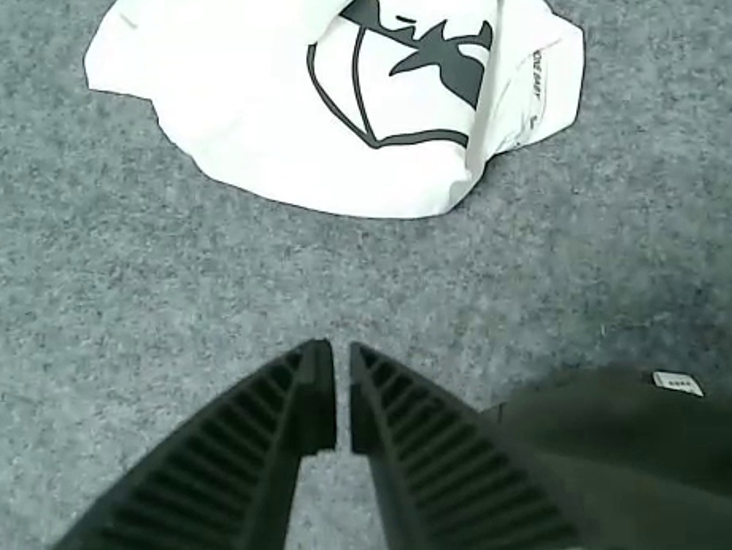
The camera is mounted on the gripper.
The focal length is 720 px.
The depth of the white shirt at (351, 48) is 0.29 metres.
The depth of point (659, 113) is 0.29 metres.
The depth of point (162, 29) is 0.30 metres.
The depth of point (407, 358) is 0.28 metres.
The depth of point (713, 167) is 0.28 metres.
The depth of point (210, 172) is 0.31 metres.
